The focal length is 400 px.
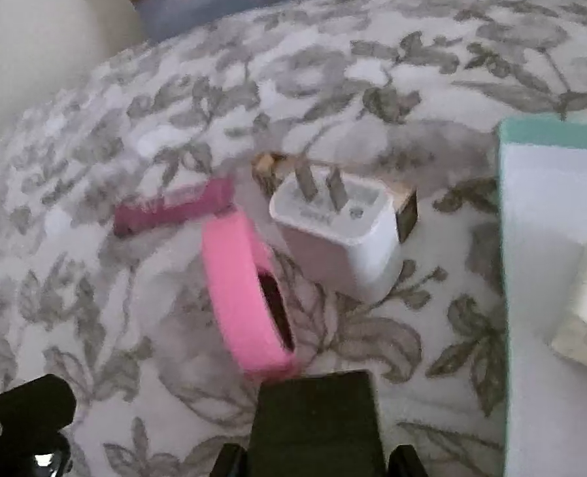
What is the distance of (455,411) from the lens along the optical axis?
122 millimetres

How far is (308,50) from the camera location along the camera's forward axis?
11.30 inches

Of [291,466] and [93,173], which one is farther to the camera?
[93,173]

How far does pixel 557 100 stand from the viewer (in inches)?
7.31

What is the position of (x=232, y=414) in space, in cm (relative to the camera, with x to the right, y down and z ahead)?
(-2.5, 6.9, 14.9)

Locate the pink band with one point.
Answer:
(240, 298)

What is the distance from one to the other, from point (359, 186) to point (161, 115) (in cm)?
23.0

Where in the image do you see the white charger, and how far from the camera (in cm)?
[344, 240], 12.8 cm

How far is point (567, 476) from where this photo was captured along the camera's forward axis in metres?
0.092

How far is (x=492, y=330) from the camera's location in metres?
0.133

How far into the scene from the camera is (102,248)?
0.791 feet

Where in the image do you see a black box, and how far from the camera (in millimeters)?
(316, 443), 102 millimeters

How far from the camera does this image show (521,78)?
204 mm

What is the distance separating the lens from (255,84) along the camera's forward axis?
28.0 centimetres

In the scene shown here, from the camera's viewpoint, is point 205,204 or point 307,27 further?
point 307,27

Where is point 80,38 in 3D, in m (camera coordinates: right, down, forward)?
(-0.319, -0.332, 0.507)

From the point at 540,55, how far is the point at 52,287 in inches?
14.24

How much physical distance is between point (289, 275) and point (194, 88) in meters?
0.215

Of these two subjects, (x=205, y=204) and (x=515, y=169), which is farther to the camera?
(x=205, y=204)

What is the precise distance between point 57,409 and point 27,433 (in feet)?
0.051
